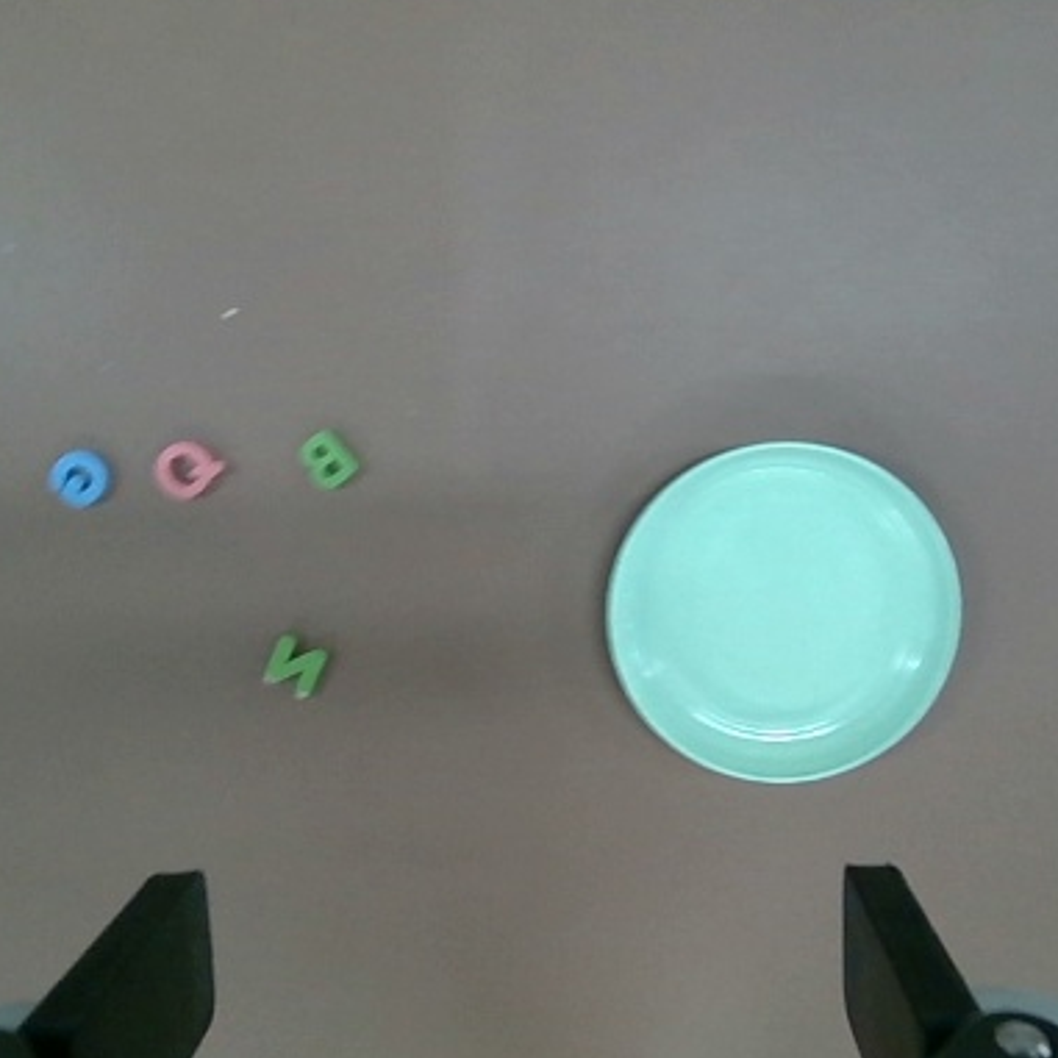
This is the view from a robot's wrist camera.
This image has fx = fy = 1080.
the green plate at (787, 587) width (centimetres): 19.9
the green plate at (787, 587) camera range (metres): 0.626
